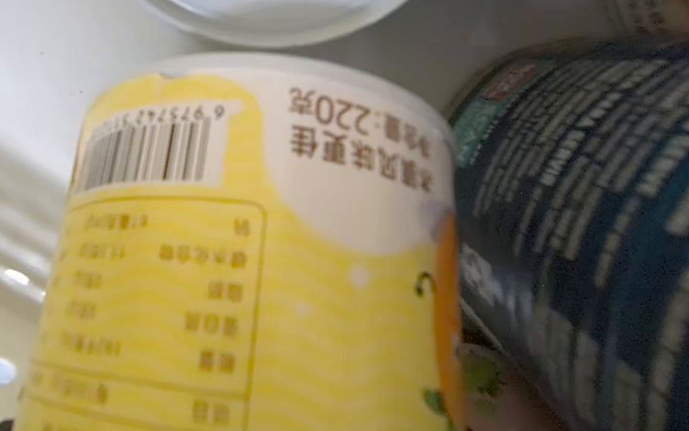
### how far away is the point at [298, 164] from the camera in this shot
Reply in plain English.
Around 7.2cm.

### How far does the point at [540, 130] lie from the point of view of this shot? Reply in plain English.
Maybe 11.9cm.

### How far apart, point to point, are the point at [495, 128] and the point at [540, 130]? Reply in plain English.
I'd say 1.6cm.

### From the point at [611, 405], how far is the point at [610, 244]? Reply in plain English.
Approximately 2.3cm.

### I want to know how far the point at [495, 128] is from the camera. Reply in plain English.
Maybe 13.4cm.

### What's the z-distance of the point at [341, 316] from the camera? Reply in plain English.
It's roughly 7.1cm from the lens.

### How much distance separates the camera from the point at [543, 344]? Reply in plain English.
About 10.6cm from the camera.

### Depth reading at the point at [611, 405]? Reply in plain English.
9.2cm, roughly.

